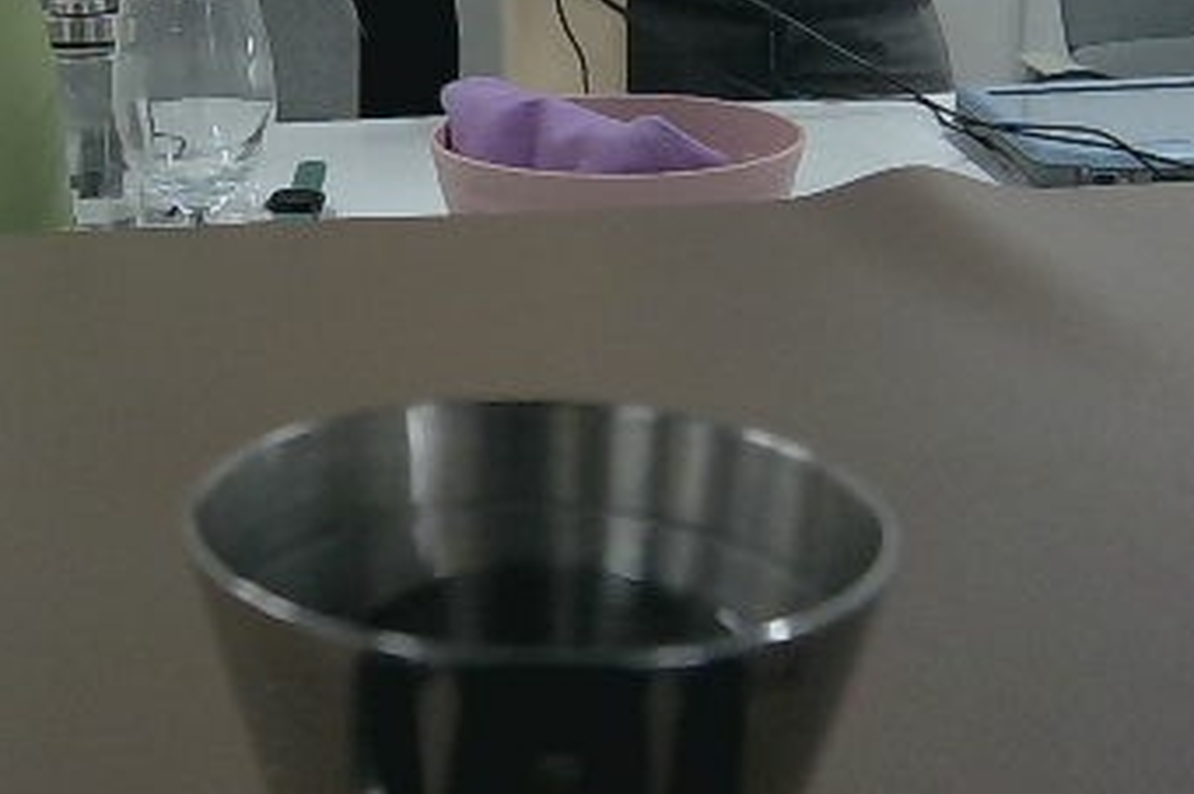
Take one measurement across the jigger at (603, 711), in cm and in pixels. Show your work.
Actual size ~ 6.8 cm
Endpoints: (243, 711), (831, 711)
Apparent size = 831 - 243 = 588 px
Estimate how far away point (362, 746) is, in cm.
17.6
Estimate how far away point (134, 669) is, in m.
0.351
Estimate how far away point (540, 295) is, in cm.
58.5
